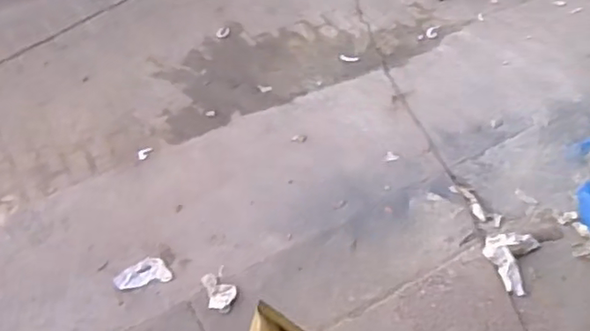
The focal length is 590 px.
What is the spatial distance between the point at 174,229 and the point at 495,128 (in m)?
1.266

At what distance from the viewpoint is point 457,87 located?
2621mm

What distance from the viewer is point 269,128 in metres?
2.545

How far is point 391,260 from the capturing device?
1.857 m

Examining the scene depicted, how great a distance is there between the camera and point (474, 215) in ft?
6.429

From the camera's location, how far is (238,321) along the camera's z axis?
1.724 metres

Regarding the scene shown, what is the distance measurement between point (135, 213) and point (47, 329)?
527mm

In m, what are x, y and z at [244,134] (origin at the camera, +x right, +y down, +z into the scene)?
(-0.218, -0.135, 2.544)

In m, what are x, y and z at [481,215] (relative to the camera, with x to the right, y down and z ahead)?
(0.617, 0.165, 1.955)

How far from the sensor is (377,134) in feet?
7.735

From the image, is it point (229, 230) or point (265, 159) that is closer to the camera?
point (229, 230)

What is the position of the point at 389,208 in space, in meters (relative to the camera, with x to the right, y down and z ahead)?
(0.322, 0.145, 2.006)

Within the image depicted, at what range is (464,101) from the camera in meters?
2.499

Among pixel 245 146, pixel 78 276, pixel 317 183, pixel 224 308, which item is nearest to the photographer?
pixel 224 308

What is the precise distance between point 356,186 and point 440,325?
1.964 feet

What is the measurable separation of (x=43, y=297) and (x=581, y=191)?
1.779m

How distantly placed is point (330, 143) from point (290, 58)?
0.742m

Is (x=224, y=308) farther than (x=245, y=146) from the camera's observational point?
No

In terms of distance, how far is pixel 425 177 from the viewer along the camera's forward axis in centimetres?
211.2

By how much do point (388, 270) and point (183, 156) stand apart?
3.436 feet

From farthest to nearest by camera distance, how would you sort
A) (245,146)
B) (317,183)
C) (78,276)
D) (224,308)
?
(245,146)
(317,183)
(78,276)
(224,308)

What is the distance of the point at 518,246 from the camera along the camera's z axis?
1796mm

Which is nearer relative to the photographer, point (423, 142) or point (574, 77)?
point (423, 142)
